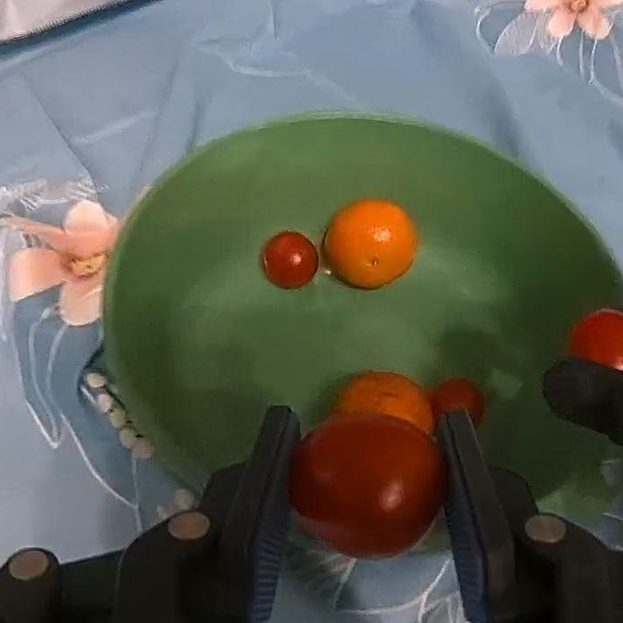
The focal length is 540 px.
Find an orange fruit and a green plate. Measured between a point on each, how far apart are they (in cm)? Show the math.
Orange fruit: pixel (370, 239), depth ≈ 26.4 cm
Green plate: pixel (207, 346), depth ≈ 24.2 cm
Gap across the image ≈ 9.1 cm
Depth gap = 26.4 - 24.2 = 2.2 cm
Total distance = √(gap across the image² + depth gap²) = √(9.1² + 2.2²) = 9.4 cm
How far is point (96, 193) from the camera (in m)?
0.289
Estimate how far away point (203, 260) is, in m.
0.246
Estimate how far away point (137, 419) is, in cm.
14.8
